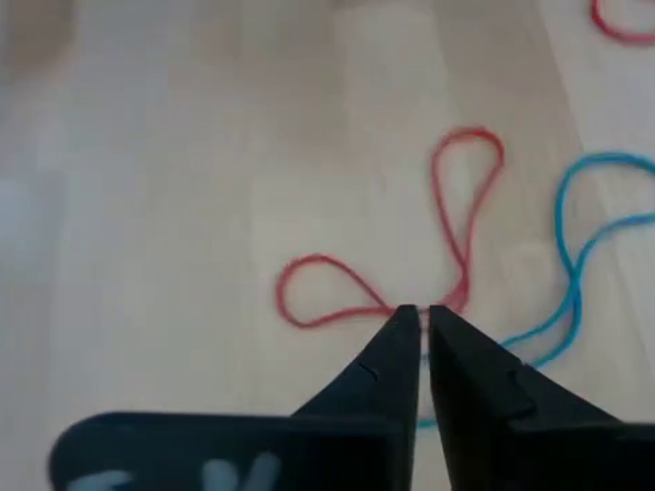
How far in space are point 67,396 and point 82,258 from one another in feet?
0.19

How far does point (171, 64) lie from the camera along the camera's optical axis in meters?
0.23

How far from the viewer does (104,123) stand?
0.23 metres

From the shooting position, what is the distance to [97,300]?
19.9 centimetres

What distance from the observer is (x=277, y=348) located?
0.574 ft

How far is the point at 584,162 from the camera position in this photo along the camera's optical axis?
0.559ft

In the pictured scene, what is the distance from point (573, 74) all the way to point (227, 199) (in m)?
0.16

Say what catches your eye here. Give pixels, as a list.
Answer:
- twisted red band (461,284)

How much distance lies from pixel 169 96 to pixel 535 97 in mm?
174

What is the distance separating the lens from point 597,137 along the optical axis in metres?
0.17

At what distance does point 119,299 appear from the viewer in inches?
7.76

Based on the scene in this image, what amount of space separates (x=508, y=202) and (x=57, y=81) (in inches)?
9.36

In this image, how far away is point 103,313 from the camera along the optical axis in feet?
0.65

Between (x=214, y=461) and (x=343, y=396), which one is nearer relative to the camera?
(x=214, y=461)

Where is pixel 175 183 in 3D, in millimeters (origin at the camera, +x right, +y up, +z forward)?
(-69, 28, 210)

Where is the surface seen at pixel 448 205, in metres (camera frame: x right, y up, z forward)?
(0.050, 0.016, 0.178)

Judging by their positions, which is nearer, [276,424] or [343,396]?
[276,424]

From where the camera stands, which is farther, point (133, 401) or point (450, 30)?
point (450, 30)
